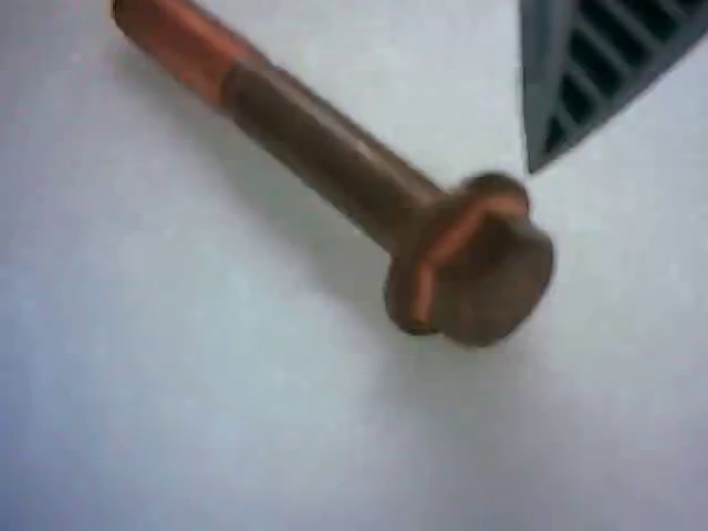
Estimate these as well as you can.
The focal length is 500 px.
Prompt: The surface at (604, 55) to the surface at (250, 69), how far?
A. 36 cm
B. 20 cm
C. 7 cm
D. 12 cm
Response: C

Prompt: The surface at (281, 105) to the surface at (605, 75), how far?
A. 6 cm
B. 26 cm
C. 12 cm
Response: A

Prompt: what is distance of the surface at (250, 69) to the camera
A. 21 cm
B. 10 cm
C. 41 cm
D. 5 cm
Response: B

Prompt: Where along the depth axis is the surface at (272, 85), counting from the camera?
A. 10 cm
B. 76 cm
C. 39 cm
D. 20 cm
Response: A

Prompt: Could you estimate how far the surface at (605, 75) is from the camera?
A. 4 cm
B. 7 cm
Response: B

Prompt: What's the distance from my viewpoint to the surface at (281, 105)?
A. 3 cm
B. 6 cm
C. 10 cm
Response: C

